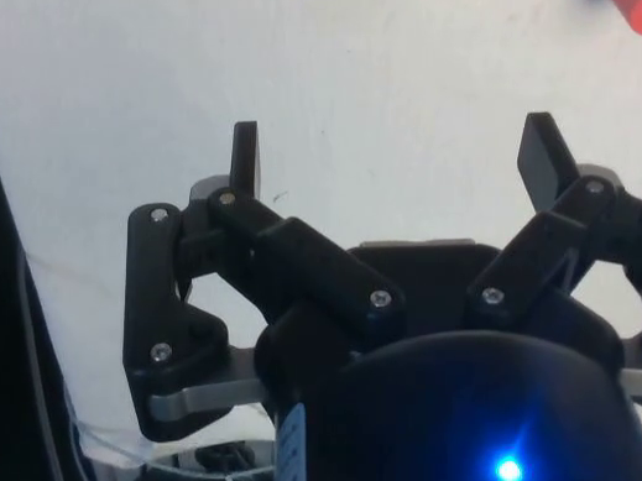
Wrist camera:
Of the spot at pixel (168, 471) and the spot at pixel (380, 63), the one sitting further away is the spot at pixel (168, 471).
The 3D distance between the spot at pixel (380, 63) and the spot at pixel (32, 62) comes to 24.8 centimeters.
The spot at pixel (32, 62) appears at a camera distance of 53.4 centimeters.
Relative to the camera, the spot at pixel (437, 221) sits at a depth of 64.1 centimeters.
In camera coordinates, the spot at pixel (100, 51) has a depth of 52.9 centimeters.
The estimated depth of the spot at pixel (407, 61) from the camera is 53.7 centimeters.
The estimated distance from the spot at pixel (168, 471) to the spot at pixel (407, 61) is 59.0 centimeters.
